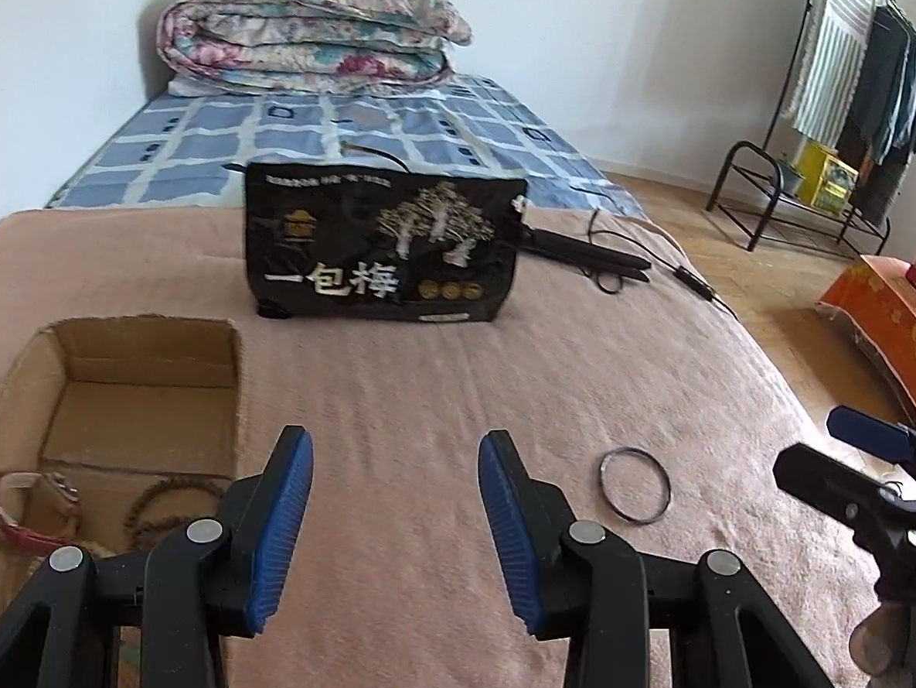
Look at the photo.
I need the cardboard box at x=143, y=341 at the black printed bag at x=386, y=249. Do I move it left or right in the picture? right
For the black printed bag at x=386, y=249 to end up at the red watch, does it shift right or left? left
To get to the red watch, what vertical direction in the photo does the cardboard box at x=143, y=341 need to move in? down
hey, quick one: if someone slid the black printed bag at x=386, y=249 over to the red watch, would it be getting closer to the camera or farther from it? closer
With respect to the picture, does the black printed bag at x=386, y=249 head down or up to reach the red watch? down
